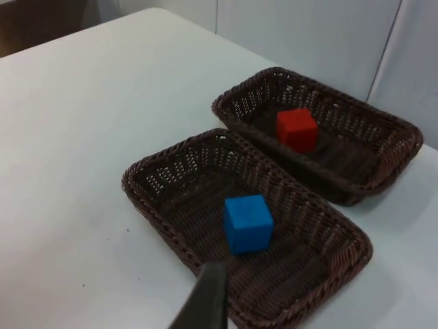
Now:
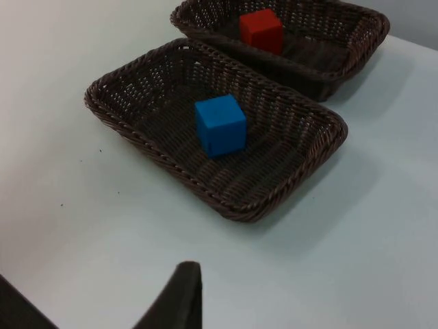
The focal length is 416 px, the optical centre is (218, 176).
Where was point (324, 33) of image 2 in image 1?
[357, 135]
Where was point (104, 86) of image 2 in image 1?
[141, 169]
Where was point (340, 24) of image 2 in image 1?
[374, 129]
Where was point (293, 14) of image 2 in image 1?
[328, 113]
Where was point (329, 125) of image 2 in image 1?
[354, 242]
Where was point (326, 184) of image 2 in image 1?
[346, 299]
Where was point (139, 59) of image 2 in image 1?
[177, 146]
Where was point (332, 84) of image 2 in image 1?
[360, 195]
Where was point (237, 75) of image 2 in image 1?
[268, 172]
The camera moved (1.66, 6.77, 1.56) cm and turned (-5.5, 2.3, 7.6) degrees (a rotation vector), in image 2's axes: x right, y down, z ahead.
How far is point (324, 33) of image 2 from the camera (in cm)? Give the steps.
In image 1: (357, 135)
Lens distortion: small
Without the rotation = (357, 135) rotated by (5.5, -2.3, -7.6) degrees = (332, 78)
Shift in y = 78 - 33 = 45 px
Pixels from centre = 78 - 176 = -98 px
Depth = (focal length · move down - pixels from centre · move ahead) / shift = (416 · 6.77 - (-98) · 1.56) / 45 = (2816.32 - (-152.88)) / 45 = 2969.2 / 45 = 66.0 cm
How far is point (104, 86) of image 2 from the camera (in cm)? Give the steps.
In image 1: (141, 169)
Lens distortion: small
Without the rotation = (141, 169) rotated by (5.5, -2.3, -7.6) degrees = (120, 140)
Shift in y = 140 - 86 = 54 px
Pixels from centre = 140 - 176 = -36 px
Depth = (focal length · move down - pixels from centre · move ahead) / shift = (416 · 6.77 - (-36) · 1.56) / 54 = (2816.32 - (-56.16)) / 54 = 2872.48 / 54 = 53.2 cm
